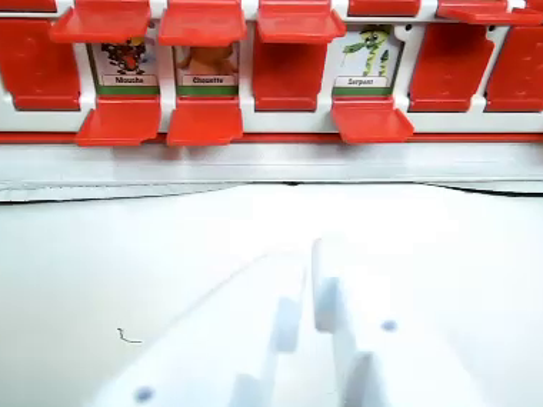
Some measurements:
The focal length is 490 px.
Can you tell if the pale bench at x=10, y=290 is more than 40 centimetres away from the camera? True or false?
False.
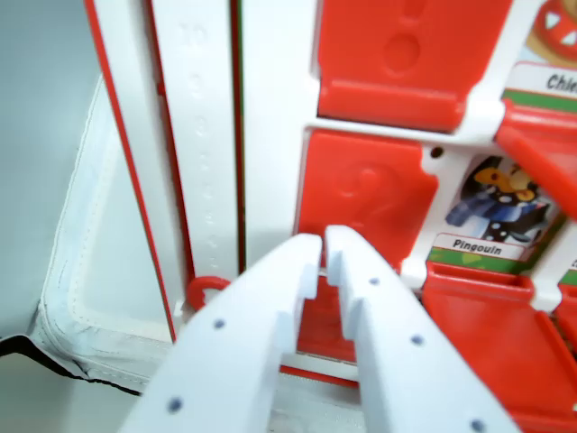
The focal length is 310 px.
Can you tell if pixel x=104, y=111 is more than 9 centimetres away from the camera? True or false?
True.
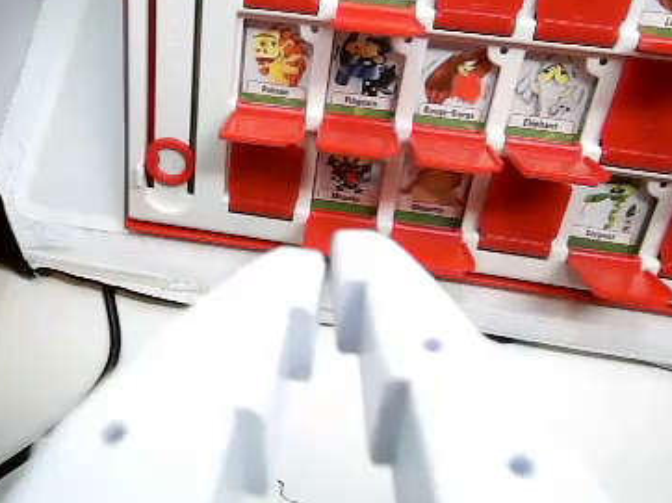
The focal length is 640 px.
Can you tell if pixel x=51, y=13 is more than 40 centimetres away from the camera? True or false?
False.
